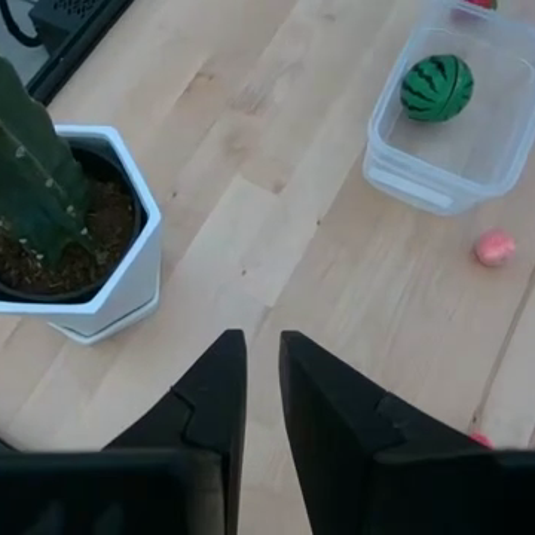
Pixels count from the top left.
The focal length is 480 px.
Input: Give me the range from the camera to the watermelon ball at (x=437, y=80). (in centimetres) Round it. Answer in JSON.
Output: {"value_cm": 44}
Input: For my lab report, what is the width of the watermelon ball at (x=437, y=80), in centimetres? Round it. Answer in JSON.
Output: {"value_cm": 6}
